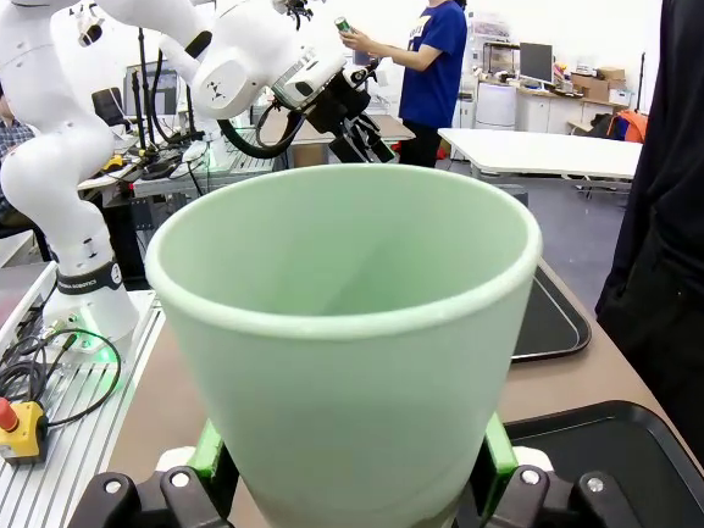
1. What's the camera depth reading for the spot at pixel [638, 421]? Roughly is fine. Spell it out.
fifteen inches
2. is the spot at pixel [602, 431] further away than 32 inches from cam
no
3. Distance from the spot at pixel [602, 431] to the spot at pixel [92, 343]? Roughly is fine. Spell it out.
thirty-one inches
